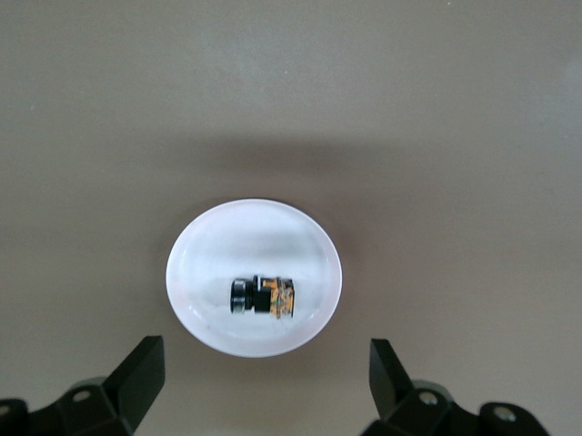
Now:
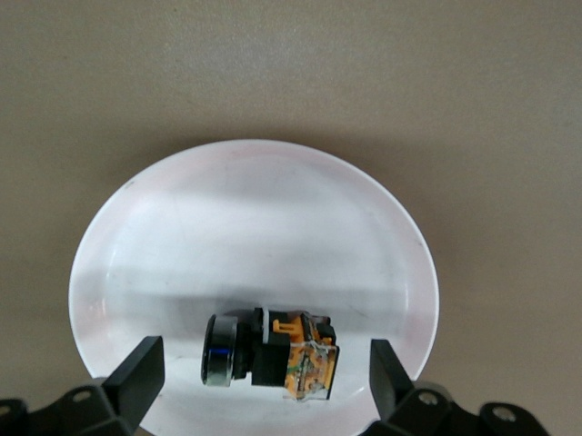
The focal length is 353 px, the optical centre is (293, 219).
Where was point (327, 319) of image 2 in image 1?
[290, 280]
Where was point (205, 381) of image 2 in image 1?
[232, 312]
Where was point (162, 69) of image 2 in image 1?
[202, 170]
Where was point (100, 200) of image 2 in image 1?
[175, 230]
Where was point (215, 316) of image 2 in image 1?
[234, 281]
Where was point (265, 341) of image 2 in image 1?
[258, 290]
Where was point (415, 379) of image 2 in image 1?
[335, 305]
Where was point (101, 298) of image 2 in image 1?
[179, 277]
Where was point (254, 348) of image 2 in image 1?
[254, 294]
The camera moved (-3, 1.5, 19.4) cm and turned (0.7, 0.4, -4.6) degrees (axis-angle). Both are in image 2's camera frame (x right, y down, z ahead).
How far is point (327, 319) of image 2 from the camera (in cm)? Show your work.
Match in image 1: (290, 280)
Lens distortion: small
Corrected for the turn = (290, 280) rotated by (-0.7, -0.4, 4.6) degrees = (282, 284)
Disparity in x = 282 - 327 = -45 px
Pixels from centre = 282 - 293 = -11 px
Depth = (focal length * move right - pixels from centre * move ahead) / disparity = (353 * (-3) - (-11) * 19.4) / (-45) = (-1059 - (-213.4)) / (-45) = -845.6 / (-45) = 18.8 cm
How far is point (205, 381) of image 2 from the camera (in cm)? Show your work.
Match in image 1: (232, 312)
Lens distortion: small
Corrected for the turn = (232, 312) rotated by (-0.7, -0.4, 4.6) degrees = (222, 311)
Disparity in y = 311 - 381 = -70 px
Pixels from centre = 311 - 219 = 92 px
Depth = (focal length * move down - pixels from centre * move ahead) / disparity = (353 * 1.5 - 92 * 19.4) / (-70) = (529.5 - 1784.8) / (-70) = -1255.3 / (-70) = 17.9 cm
